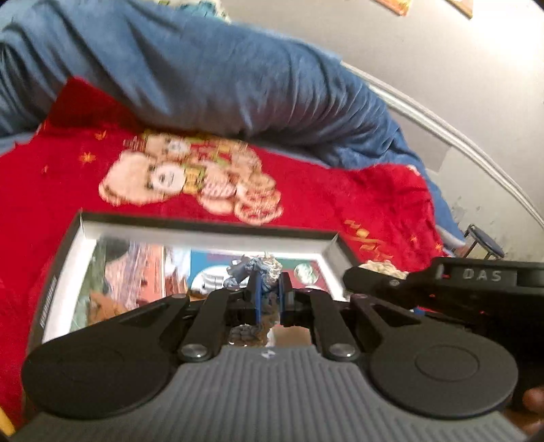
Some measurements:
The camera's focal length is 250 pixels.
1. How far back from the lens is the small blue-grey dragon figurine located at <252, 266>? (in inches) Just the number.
5.9
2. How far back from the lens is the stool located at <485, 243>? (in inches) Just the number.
39.1
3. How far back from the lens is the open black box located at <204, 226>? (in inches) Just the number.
10.5
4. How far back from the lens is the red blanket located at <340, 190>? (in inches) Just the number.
21.9
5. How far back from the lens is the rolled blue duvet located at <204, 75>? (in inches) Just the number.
16.9
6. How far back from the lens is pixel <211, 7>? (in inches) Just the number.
24.2
